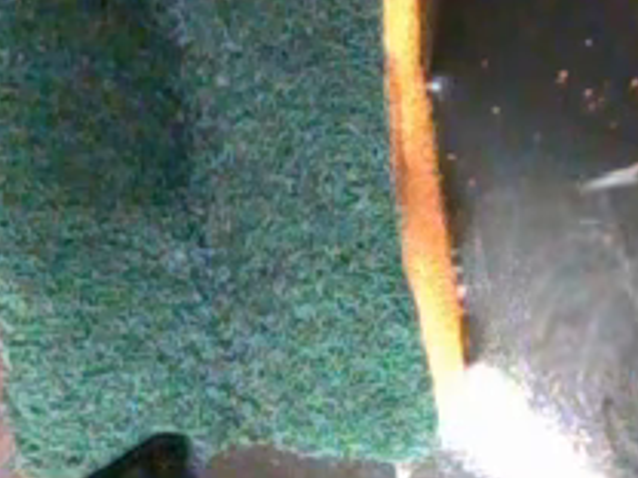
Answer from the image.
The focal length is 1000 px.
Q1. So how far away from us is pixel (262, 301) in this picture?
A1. 11.8 cm

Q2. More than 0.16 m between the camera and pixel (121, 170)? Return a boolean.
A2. false

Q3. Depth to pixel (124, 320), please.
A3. 12.0 cm

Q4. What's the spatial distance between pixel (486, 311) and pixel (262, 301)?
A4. 4.5 cm

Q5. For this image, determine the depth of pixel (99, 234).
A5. 11.5 cm

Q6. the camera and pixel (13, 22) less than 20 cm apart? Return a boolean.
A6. true

